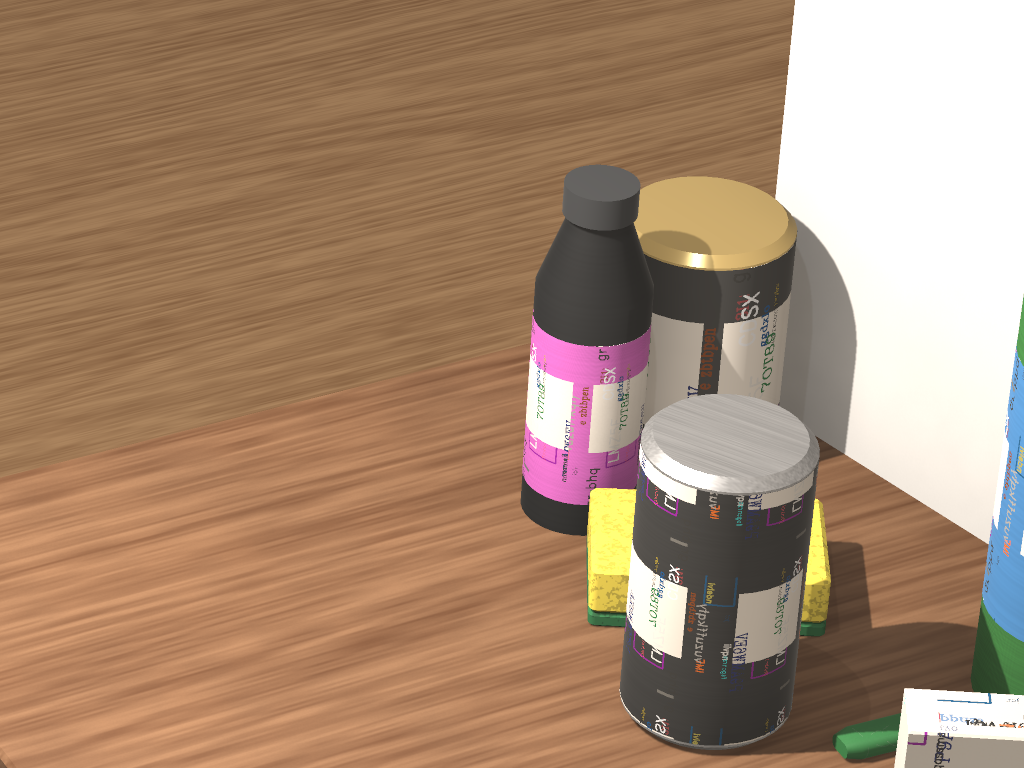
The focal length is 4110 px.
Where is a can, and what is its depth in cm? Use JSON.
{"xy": [718, 570], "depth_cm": 150.3}
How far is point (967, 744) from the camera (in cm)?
145.0
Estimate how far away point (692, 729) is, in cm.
154.0
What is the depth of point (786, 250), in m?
1.664
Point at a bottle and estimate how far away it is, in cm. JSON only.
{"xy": [587, 352], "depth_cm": 162.5}
